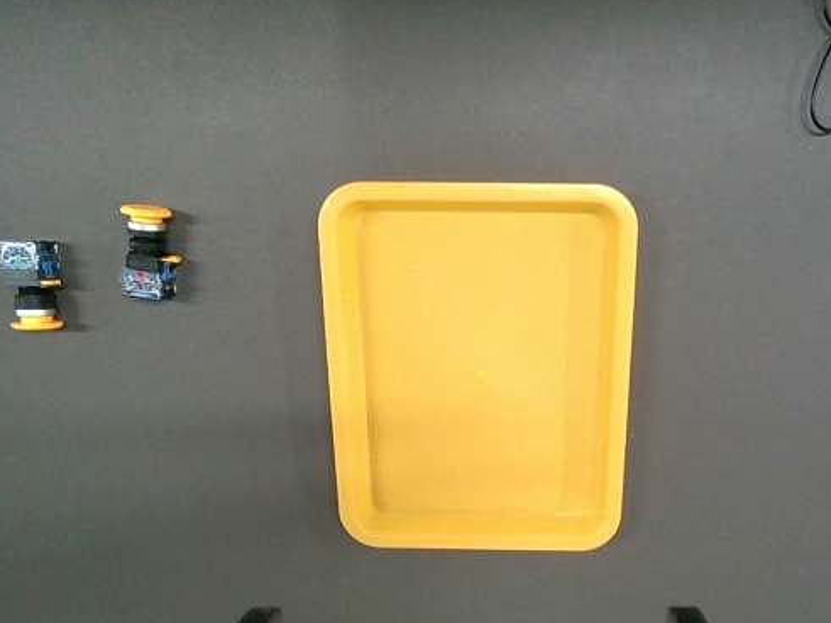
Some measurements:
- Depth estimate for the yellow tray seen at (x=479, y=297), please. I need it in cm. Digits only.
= 58.6
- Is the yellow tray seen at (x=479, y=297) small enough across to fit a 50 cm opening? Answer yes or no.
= Yes.
